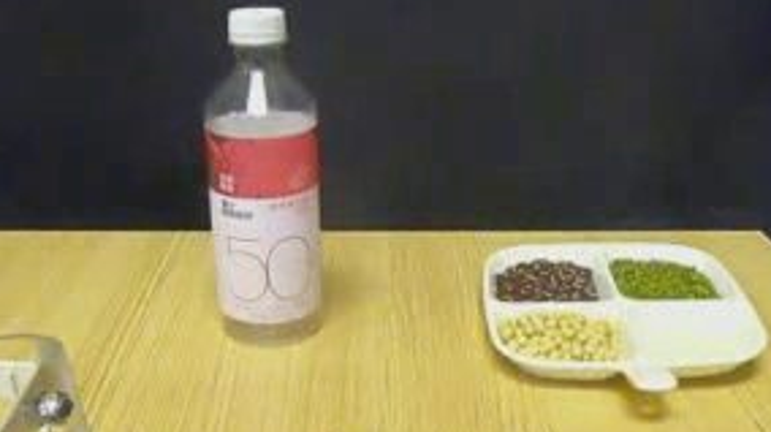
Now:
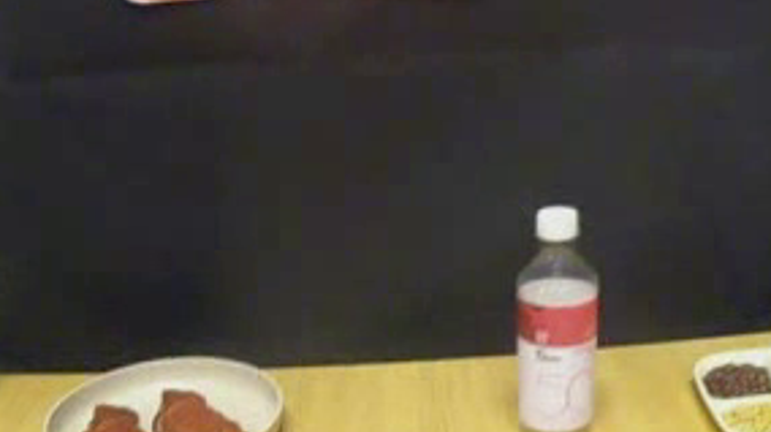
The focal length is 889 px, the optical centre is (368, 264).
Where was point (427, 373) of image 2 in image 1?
[156, 245]
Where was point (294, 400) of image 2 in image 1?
out of view
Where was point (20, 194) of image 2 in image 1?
out of view
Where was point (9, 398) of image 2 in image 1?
out of view
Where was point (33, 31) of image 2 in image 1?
out of view
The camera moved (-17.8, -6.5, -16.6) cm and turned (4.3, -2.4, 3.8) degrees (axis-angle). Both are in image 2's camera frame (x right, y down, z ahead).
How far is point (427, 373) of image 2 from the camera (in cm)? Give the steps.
Same point in image 1: (156, 245)
Lens distortion: too large to triangulate
Depth ≈ 78.7 cm
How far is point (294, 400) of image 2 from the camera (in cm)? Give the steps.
Same point in image 1: out of view, so can't triangulate
Depth ≈ 75.4 cm
